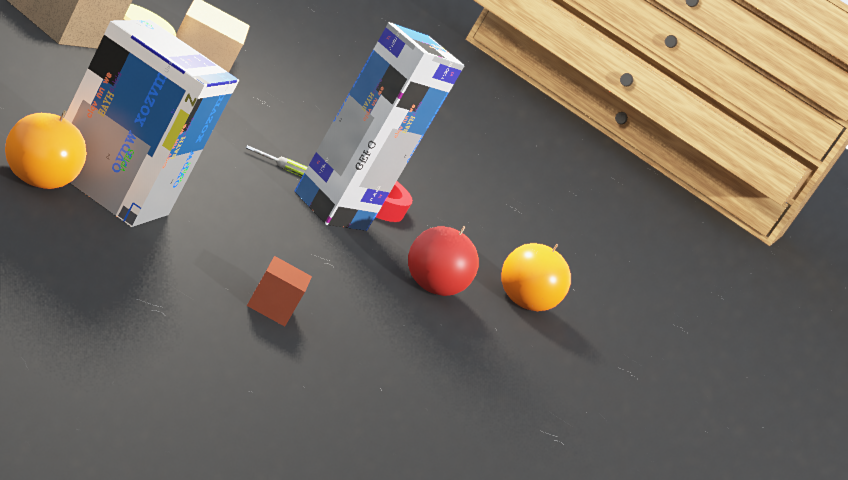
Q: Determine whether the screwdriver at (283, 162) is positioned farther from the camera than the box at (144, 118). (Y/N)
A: Y
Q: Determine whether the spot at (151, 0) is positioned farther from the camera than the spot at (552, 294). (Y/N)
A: Y
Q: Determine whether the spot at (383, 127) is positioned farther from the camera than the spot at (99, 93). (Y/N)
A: Y
